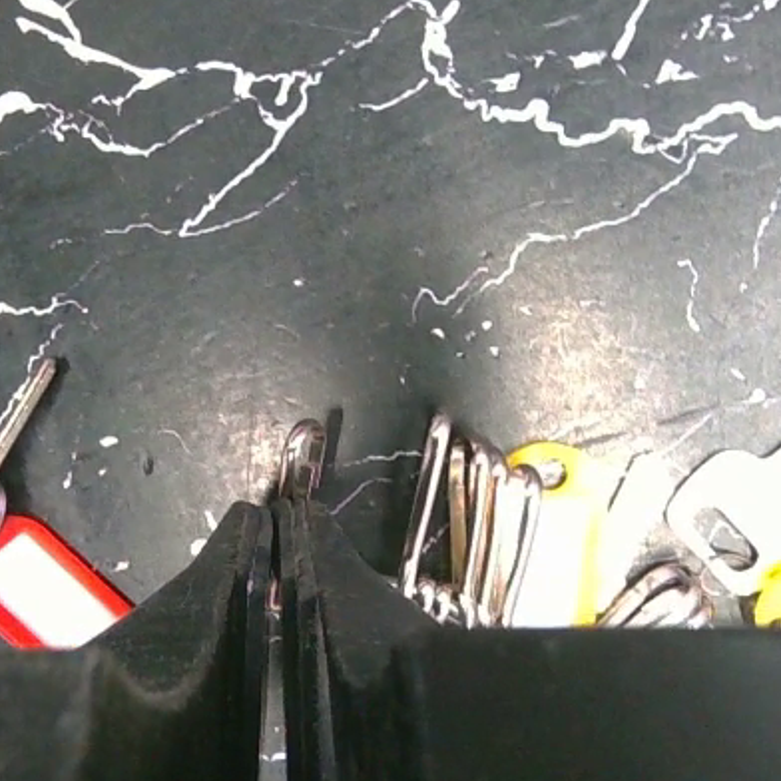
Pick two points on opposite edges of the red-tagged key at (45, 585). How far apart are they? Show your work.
True size ≈ 2.2 cm
Endpoints: (0, 635), (74, 554)
Apparent size = √((74 - 0)² + (635 - 554)²) = 110 px
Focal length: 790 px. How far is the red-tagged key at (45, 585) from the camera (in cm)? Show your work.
Depth = focal length × true size / apparent size = 790 × 2.2 / 110 = 15.8 cm
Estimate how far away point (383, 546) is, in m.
0.16
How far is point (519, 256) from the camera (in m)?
0.15
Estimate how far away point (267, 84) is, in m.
0.15
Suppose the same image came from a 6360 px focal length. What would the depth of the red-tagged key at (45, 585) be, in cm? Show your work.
Depth = focal length × true size / apparent size = 6360 × 2.2 / 110 = 127.2 cm
